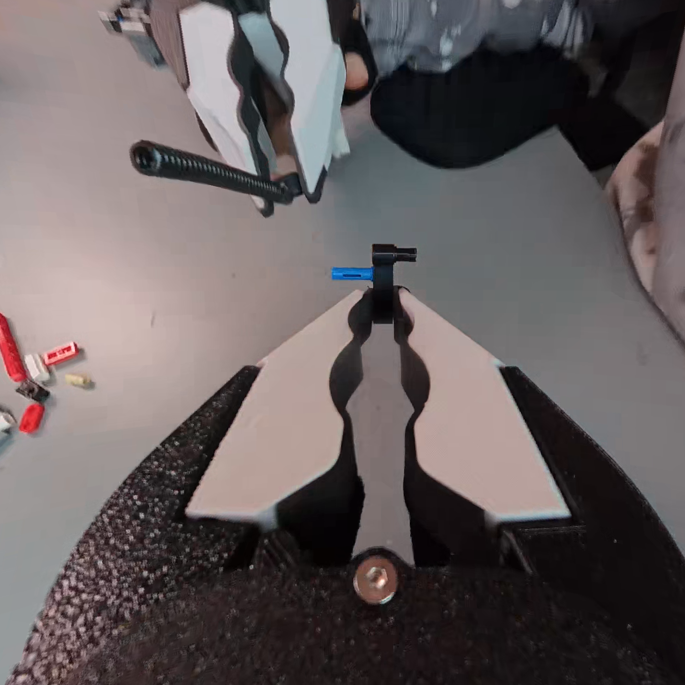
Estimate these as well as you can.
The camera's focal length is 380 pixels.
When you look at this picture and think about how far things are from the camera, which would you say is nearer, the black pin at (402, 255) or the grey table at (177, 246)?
The black pin.
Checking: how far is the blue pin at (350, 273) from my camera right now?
Around 14.9 cm.
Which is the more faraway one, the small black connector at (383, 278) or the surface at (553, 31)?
The surface at (553, 31).
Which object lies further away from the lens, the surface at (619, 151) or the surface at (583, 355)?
The surface at (619, 151).
